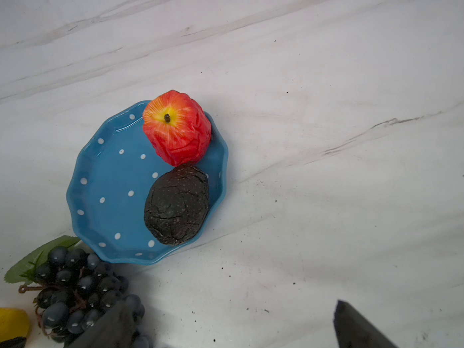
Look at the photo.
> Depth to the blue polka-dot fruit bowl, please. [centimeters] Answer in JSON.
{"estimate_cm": 28.7}
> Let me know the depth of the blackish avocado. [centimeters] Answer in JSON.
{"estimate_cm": 19.7}
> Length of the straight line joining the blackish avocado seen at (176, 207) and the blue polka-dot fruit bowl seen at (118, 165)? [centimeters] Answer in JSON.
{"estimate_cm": 13.9}
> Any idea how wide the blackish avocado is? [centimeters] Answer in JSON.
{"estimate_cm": 5.6}
